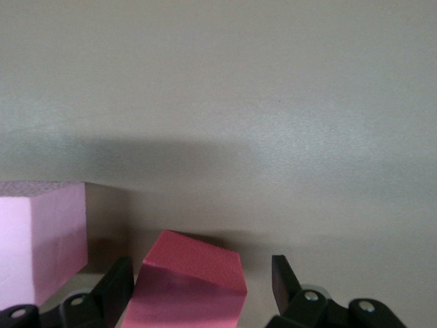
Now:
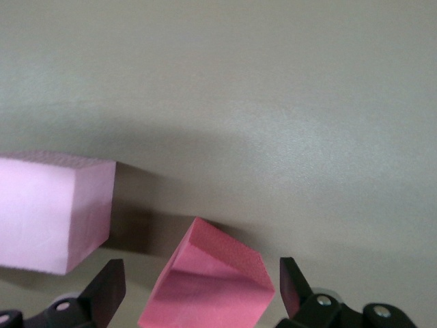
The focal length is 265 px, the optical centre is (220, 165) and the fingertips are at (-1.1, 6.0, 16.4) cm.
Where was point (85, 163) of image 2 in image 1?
[46, 189]
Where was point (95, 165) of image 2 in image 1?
[57, 189]
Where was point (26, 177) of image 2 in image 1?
out of view
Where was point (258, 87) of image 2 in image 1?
[220, 86]
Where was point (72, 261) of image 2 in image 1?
[42, 293]
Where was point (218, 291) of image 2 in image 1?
[186, 300]
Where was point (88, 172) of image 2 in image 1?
[48, 198]
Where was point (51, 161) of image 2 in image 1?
[6, 192]
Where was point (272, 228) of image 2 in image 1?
[256, 229]
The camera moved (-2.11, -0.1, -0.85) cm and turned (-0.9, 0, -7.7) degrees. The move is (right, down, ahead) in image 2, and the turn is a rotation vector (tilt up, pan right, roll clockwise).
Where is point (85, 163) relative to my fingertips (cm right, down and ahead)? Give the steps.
In image 1: (46, 189)
Lens distortion: small
With the camera's turn undone = (46, 189) rotated by (0.9, 0, 7.7) degrees = (45, 161)
Disparity in x = 45 - 85 = -40 px
Pixels from centre = 45 - 220 = -175 px
Depth = (focal length * move right - pixels from centre * move ahead) / disparity = (265 * (-2.11) - (-175) * (-0.85)) / (-40) = (-559.15 - 148.75) / (-40) = -707.9 / (-40) = 17.7 cm
Right of the camera = (x - centre x) * depth / focal length = (85 - 220) * 17.7 / 265 = -9.0 cm
Down from the camera = (y - centre y) * depth / focal length = (163 - 165) * 17.7 / 265 = -0.1 cm
From the fingertips = (right, down, depth) - fingertips = (-9.0, -0.1, 17.7) - (-1.1, 6.0, 16.4) = (-7.9, -6.1, 1.3) cm
Would the fingertips close on that exact spot? no
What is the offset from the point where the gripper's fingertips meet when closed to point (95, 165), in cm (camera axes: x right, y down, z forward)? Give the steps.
In image 1: (57, 189)
Lens distortion: small
With the camera's turn undone = (57, 189) rotated by (0.9, 0, 7.7) degrees = (56, 163)
Disparity in x = 56 - 95 = -39 px
Pixels from centre = 56 - 220 = -164 px
Depth = (focal length * move right - pixels from centre * move ahead) / disparity = (265 * (-2.11) - (-164) * (-0.85)) / (-39) = (-559.15 - 139.4) / (-39) = -698.55 / (-39) = 17.9 cm
Right of the camera = (x - centre x) * depth / focal length = (95 - 220) * 17.9 / 265 = -8.4 cm
Down from the camera = (y - centre y) * depth / focal length = (165 - 165) * 17.9 / 265 = 0.0 cm
From the fingertips = (right, down, depth) - fingertips = (-8.4, 0.0, 17.9) - (-1.1, 6.0, 16.4) = (-7.3, -6.0, 1.5) cm
Would the fingertips close on that exact spot? no
